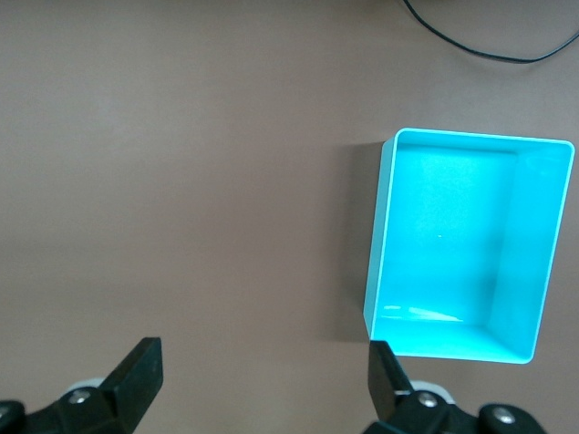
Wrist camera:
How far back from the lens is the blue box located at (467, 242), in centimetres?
About 58.3 centimetres.
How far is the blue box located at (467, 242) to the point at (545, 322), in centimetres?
About 20.5 centimetres.
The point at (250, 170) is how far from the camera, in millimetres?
About 562 millimetres.
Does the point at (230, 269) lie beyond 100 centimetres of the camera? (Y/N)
N.
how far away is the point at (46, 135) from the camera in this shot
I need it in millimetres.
About 552 millimetres.
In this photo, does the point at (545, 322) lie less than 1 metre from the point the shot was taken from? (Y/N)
Y.
